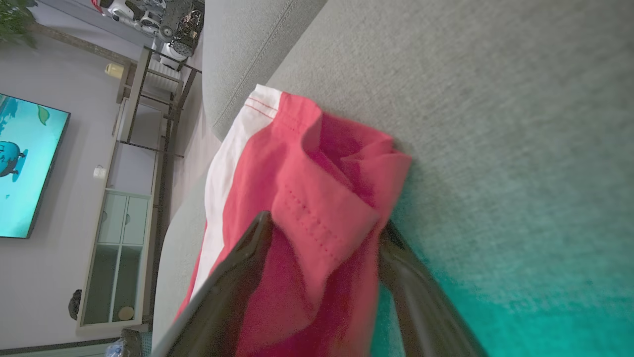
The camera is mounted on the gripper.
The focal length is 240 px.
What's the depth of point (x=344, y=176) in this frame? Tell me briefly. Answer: Estimated at 0.102 m.
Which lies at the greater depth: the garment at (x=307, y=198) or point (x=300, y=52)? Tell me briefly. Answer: Point (x=300, y=52) is further away.
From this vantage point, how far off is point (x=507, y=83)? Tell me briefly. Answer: Approximately 0.071 m.
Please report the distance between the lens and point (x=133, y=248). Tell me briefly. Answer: Somewhere near 1.847 m.
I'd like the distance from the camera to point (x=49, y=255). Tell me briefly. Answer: It's about 1.666 m away.
